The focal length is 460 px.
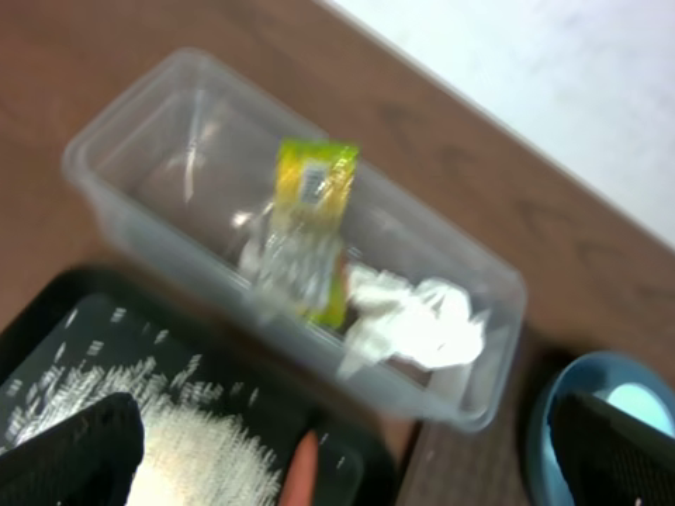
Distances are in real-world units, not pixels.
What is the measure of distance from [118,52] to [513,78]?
1.378 feet

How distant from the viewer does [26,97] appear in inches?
14.52

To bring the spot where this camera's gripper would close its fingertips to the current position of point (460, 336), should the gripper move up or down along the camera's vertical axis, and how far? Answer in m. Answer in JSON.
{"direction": "down", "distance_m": 0.031}

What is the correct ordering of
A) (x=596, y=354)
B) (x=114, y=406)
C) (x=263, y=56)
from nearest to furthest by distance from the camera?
(x=114, y=406)
(x=596, y=354)
(x=263, y=56)

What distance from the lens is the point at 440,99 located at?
55.9cm

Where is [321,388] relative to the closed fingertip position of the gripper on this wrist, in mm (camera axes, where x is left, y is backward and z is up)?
(13, -268, -74)

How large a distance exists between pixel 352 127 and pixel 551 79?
0.773ft

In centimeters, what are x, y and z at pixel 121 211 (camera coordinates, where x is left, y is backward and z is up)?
(12.7, -27.0, 2.4)

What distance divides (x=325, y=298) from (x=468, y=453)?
194 millimetres

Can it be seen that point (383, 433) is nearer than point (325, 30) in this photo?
Yes

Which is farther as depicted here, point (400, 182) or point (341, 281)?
point (400, 182)

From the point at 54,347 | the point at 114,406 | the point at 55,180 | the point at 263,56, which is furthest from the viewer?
the point at 263,56

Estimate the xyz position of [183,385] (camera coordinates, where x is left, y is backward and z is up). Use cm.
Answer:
(11.0, -32.8, -9.5)

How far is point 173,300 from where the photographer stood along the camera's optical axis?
13.69 inches

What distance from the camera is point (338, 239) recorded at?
340mm

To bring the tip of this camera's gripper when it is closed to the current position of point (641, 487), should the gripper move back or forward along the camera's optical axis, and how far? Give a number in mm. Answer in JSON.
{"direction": "back", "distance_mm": 30}

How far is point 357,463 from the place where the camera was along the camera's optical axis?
0.351m

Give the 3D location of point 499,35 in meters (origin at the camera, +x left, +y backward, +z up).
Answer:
(-0.178, -0.495, 0.238)

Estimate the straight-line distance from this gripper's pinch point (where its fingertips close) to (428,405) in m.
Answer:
0.221

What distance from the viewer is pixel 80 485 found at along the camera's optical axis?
0.081 metres

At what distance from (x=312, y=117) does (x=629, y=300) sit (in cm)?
43.3

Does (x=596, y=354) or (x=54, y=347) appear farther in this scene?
(x=596, y=354)

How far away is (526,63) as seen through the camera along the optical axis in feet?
1.663

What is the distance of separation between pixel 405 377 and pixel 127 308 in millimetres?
228

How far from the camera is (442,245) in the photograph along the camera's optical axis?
0.365 metres

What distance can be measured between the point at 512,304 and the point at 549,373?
0.150 meters

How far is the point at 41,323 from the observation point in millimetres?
300
